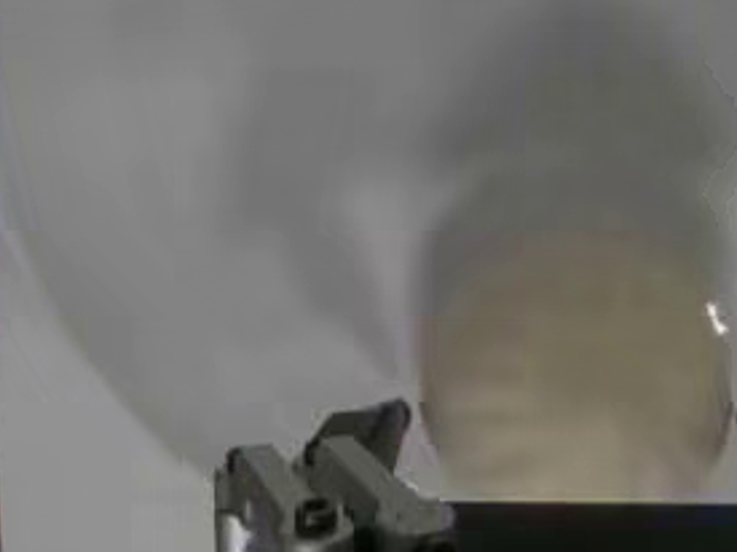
The plate near (207, 65) sits 24 centimetres from the camera.
Along the camera's viewing axis, point (446, 105) is 24 centimetres out.
The distance separating point (68, 494) and the plate near (207, 65) is roughly 13 centimetres.
Relative to the camera, point (218, 159) sits at a depth of 25 centimetres.
